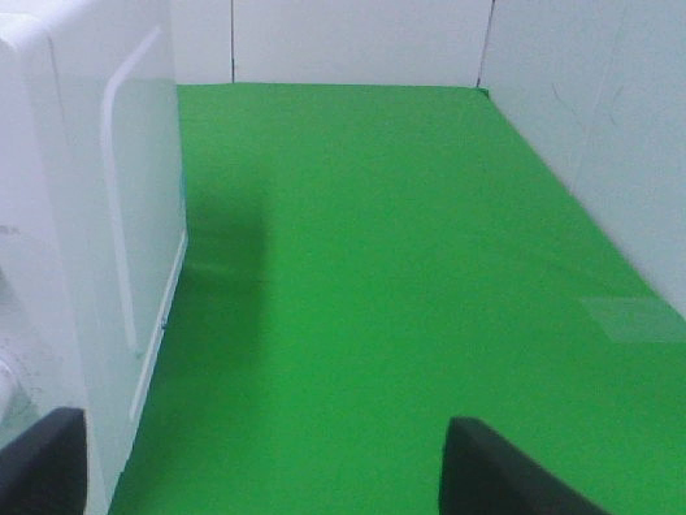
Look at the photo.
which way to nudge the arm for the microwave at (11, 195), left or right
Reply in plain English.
Aligning the TCP with the microwave at (11, 195) requires a shift to the left.
